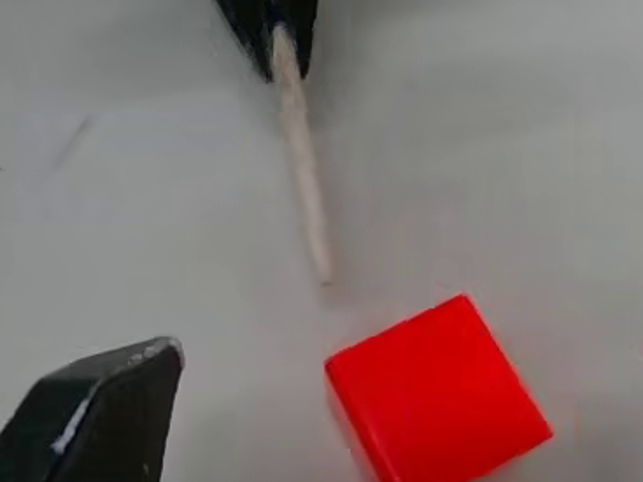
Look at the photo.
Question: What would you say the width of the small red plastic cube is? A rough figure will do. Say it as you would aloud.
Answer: one inch

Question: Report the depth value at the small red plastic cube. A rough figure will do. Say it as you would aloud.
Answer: four inches

